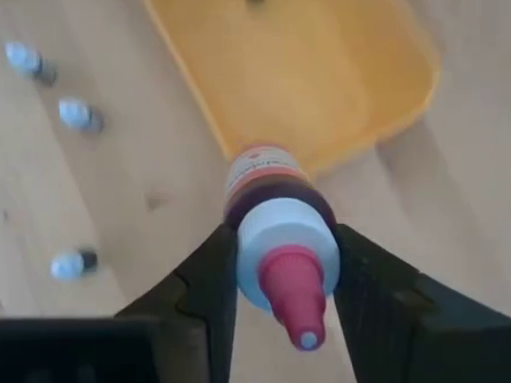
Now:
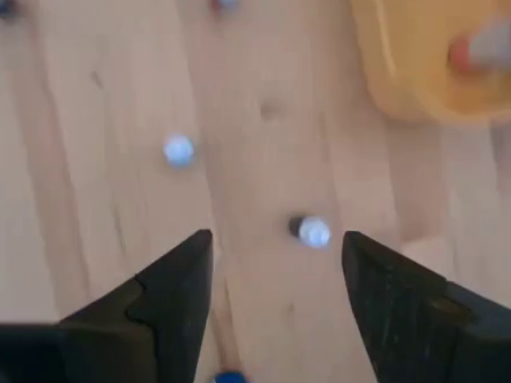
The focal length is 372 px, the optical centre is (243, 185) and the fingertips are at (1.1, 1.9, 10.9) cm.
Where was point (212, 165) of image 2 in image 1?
[113, 262]
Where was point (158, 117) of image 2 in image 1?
[59, 233]
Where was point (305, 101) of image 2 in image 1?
[185, 181]
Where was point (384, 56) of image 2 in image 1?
[219, 134]
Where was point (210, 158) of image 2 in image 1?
[111, 256]
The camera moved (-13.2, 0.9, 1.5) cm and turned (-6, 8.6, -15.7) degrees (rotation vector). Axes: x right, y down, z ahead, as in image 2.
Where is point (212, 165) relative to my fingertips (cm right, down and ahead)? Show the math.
Match in image 1: (113, 262)
Lens distortion: small
Corrected for the turn = (113, 262) rotated by (6, -8.6, 15.7) degrees = (37, 179)
Shift in x = 37 − 212 = -175 px
Pixels from centre = 37 − 243 = -206 px
Depth = (focal length × move right − pixels from centre × move ahead) ÷ shift = (372 × (-13.2) − (-206) × 1.5) ÷ (-175) = (-4910.4 − (-309)) ÷ (-175) = -4601.4 ÷ (-175) = 26.3 cm
Right of the camera = (x − centre x) × depth ÷ focal length = (212 − 243) × 26.3 ÷ 372 = -2.2 cm
Down from the camera = (y − centre y) × depth ÷ focal length = (165 − 185) × 26.3 ÷ 372 = -1.4 cm
Offset = (right, down, depth) − fingertips = (-2.2, -1.4, 26.3) − (1.1, 1.9, 10.9) = (-3.3, -3.3, 15.4) cm
If I closed now, would that point be between the fingertips? no
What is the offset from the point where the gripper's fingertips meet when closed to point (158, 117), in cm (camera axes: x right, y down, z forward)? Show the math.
Match in image 1: (59, 233)
Lens distortion: small
Corrected for the turn = (59, 233) rotated by (6, -8.6, 15.7) degrees = (-17, 133)
Shift in x = -17 − 158 = -175 px
Pixels from centre = -17 − 243 = -260 px
Depth = (focal length × move right − pixels from centre × move ahead) ÷ shift = (372 × (-13.2) − (-260) × 1.5) ÷ (-175) = (-4910.4 − (-390)) ÷ (-175) = -4520.4 ÷ (-175) = 25.8 cm
Right of the camera = (x − centre x) × depth ÷ focal length = (158 − 243) × 25.8 ÷ 372 = -5.9 cm
Down from the camera = (y − centre y) × depth ÷ focal length = (117 − 185) × 25.8 ÷ 372 = -4.7 cm
Offset = (right, down, depth) − fingertips = (-5.9, -4.7, 25.8) − (1.1, 1.9, 10.9) = (-7.0, -6.6, 14.9) cm
If I closed now, would that point be between the fingertips? no
